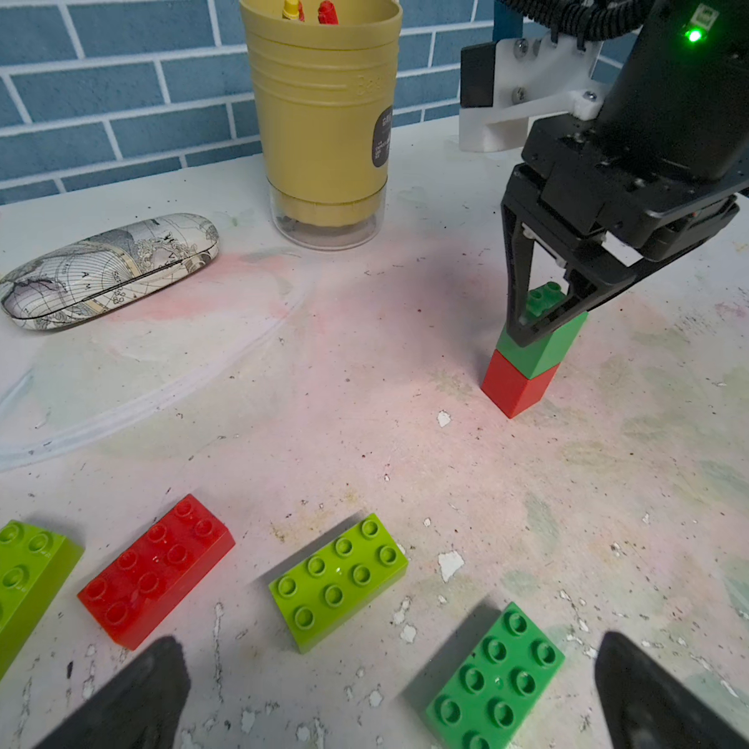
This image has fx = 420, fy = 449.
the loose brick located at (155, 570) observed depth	21 centimetres.
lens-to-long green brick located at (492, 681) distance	19 centimetres.
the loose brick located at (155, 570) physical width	4 centimetres.
